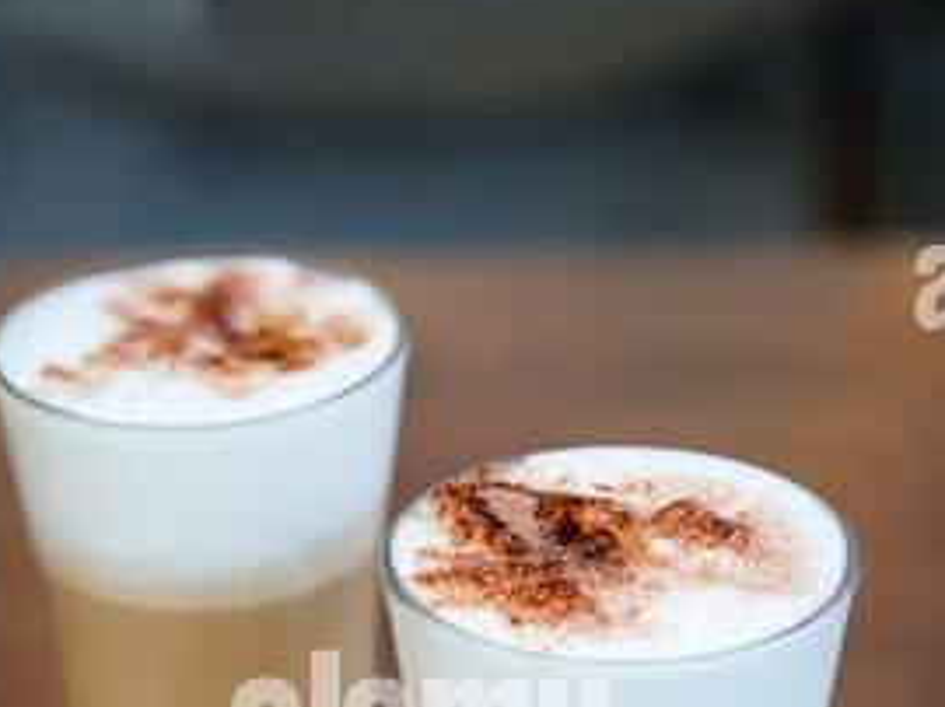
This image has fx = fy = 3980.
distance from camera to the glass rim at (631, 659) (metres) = 0.641
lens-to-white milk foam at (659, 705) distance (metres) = 0.644
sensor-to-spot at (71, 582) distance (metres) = 0.769
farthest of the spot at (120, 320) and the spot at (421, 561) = spot at (120, 320)
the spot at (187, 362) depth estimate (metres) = 0.763
